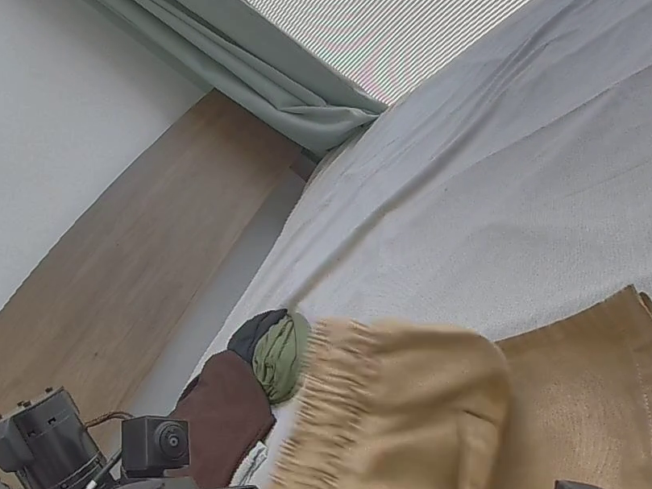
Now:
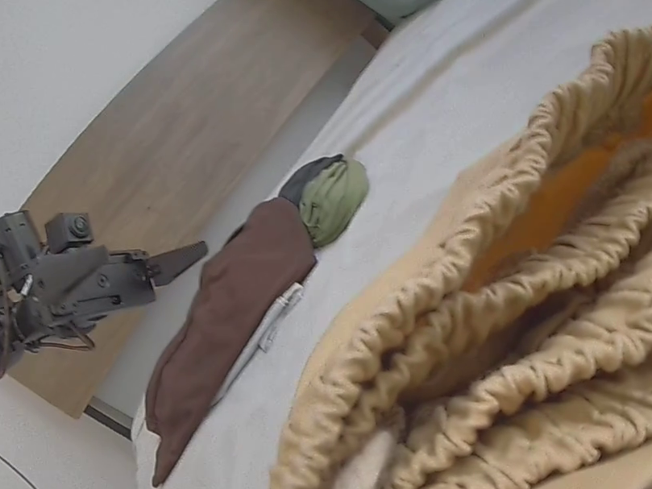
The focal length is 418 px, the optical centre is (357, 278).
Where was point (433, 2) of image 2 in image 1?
[354, 137]
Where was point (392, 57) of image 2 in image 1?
[320, 195]
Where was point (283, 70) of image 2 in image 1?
[219, 209]
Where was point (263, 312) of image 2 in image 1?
[231, 472]
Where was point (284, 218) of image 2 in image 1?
[238, 375]
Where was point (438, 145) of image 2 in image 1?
[376, 312]
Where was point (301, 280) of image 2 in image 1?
[263, 439]
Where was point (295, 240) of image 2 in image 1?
[252, 398]
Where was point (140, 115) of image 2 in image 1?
[84, 260]
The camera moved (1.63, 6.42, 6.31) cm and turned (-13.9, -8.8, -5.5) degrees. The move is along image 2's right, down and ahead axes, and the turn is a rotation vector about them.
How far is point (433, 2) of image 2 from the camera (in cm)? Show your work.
Match in image 1: (354, 137)
Lens distortion: too large to triangulate
Estimated depth ≈ 109.1 cm
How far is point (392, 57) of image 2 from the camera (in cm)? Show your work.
Match in image 1: (320, 195)
Lens distortion: too large to triangulate
Estimated depth ≈ 99.1 cm
